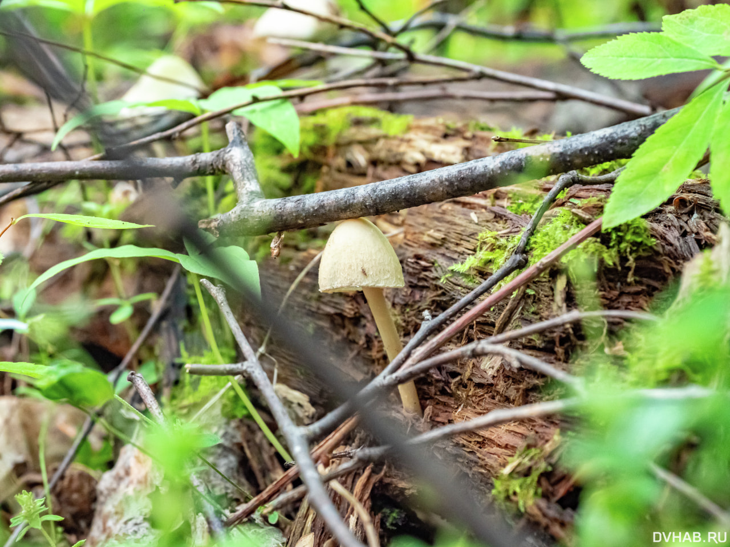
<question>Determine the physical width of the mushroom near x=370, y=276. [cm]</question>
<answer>around 3.1 centimeters</answer>
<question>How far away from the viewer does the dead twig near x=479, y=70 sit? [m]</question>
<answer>around 0.380 meters</answer>
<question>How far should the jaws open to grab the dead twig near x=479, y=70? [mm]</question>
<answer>around 5 millimeters</answer>
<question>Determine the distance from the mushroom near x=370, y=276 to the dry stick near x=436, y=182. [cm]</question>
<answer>around 4.2 centimeters</answer>
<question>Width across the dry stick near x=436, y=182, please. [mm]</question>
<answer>around 11 millimeters</answer>
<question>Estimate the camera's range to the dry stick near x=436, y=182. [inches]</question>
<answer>around 8.7 inches</answer>
